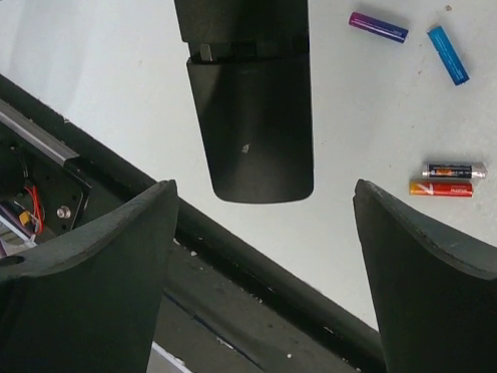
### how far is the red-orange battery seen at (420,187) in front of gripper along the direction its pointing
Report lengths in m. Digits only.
0.08

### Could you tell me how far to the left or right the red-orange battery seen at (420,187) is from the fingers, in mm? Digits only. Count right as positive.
+115

